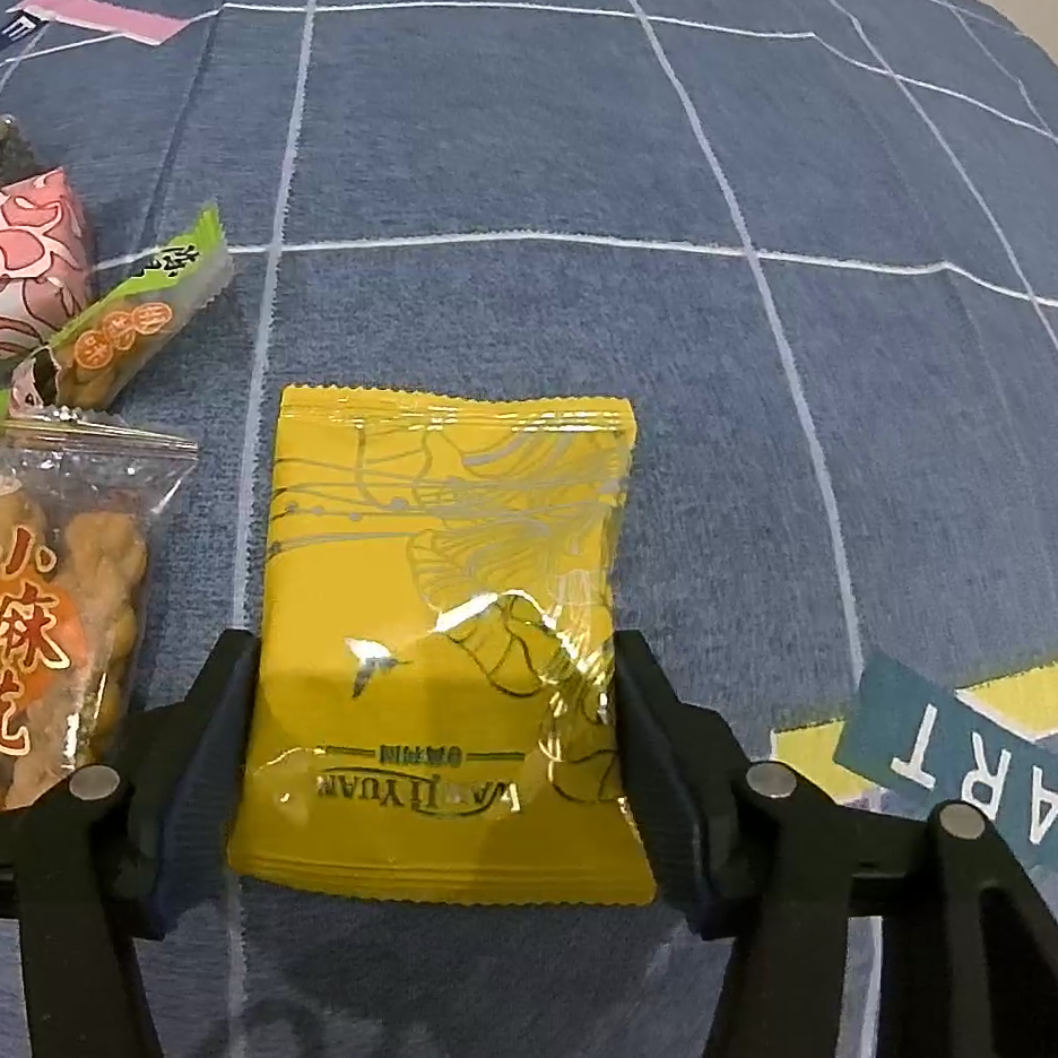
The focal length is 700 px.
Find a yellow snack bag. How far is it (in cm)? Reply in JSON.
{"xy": [431, 753], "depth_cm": 10.0}
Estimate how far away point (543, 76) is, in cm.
19.9
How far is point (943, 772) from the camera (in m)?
0.111
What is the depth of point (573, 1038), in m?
0.093
